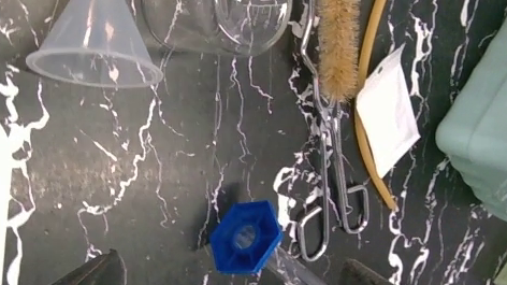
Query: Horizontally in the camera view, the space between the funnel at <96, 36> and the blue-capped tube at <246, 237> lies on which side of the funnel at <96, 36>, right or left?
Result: right
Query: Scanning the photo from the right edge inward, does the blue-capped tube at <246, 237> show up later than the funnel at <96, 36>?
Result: no
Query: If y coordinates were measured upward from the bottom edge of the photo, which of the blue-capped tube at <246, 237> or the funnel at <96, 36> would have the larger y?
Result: the funnel
